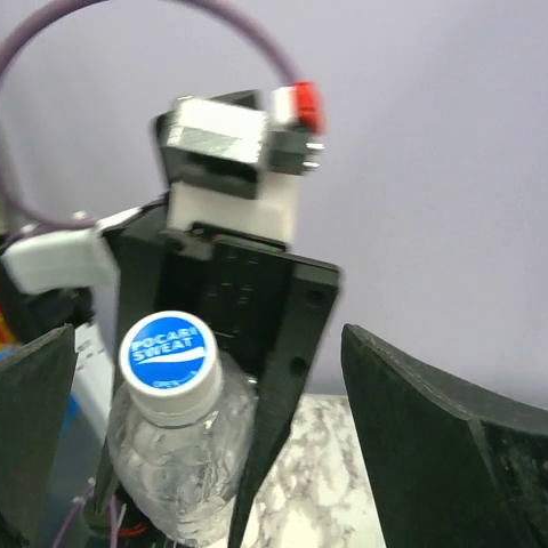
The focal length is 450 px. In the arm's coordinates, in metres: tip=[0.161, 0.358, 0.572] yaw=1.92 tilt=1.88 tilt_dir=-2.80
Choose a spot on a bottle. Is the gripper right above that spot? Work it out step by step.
Bottle: at (182, 413)
Spot straight below the gripper: (207, 335)
Error right in the image ≈ -0.008 m
Error up in the image ≈ -0.019 m
Image right, in the arm's axes = (cos(yaw), sin(yaw)) = (cos(1.92), sin(1.92)) = (-0.342, 0.940)
Image up, in the arm's axes = (-sin(yaw), cos(yaw)) = (-0.940, -0.342)
Move = error right × image right + error up × image up = -0.008 × (-0.342, 0.940) + (-0.019) × (-0.940, -0.342) = (0.021, -0.001) m
Goal = tip + move = (0.161, 0.358) + (0.021, -0.001) = (0.182, 0.357) m
Length of the move = √(0.021² + (-0.001)²) = 0.021 m
Lined up (within 0.02 m)? 0.021 ≥ 0.02, so no
